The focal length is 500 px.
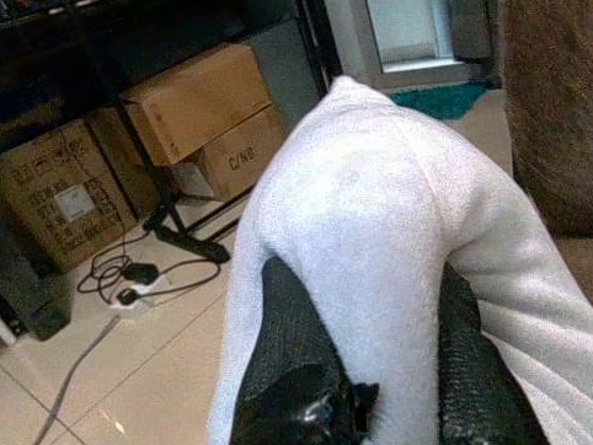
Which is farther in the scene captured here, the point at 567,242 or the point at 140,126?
the point at 140,126

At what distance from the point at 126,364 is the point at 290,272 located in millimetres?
1083

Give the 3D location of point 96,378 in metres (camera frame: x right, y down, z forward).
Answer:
(-0.411, 0.321, 1.048)

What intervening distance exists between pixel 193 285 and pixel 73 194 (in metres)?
0.54

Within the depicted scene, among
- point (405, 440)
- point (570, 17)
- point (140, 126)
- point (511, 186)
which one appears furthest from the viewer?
point (140, 126)

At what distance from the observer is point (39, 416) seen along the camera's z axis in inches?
39.68

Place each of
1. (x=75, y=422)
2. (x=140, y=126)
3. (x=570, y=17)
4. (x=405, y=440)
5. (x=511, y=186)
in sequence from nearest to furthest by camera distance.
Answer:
(x=405, y=440) < (x=511, y=186) < (x=570, y=17) < (x=75, y=422) < (x=140, y=126)

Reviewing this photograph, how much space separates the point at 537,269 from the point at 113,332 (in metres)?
1.19

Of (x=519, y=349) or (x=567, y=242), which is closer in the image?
(x=519, y=349)

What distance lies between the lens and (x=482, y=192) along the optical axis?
0.09 meters

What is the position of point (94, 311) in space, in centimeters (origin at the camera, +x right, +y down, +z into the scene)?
(-50.7, 22.4, 127.9)

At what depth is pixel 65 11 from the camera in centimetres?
111.5

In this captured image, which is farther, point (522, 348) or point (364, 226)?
point (522, 348)

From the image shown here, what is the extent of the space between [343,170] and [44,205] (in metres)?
1.57

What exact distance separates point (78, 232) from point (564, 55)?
146.9 cm

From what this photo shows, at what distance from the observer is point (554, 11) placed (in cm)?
31.2

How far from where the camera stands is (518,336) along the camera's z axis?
0.355 feet

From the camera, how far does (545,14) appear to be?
31.6 cm

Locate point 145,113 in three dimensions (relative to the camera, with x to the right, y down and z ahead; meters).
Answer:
(-0.406, -0.294, 1.375)

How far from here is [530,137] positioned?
351 mm

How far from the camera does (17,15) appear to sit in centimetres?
113.9

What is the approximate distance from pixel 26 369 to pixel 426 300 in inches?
51.33

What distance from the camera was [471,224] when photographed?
0.288 ft
